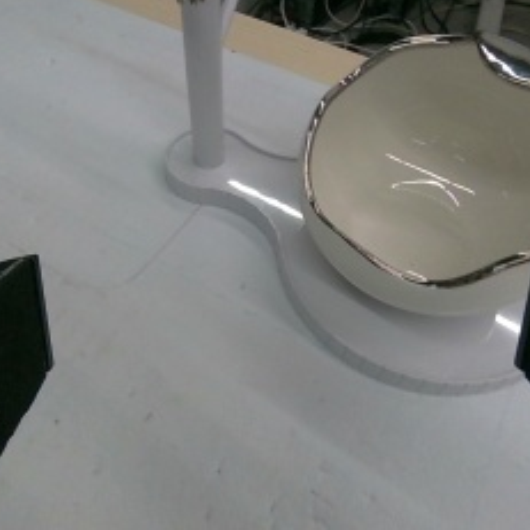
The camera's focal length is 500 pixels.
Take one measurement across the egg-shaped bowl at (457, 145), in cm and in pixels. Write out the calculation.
Actual size ≈ 13.1 cm
Opposite edges: (454, 35), (454, 313)
Size in the image = 313 - 35 = 278 px
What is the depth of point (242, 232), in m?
0.308
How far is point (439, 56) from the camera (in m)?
0.242
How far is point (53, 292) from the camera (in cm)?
28.5
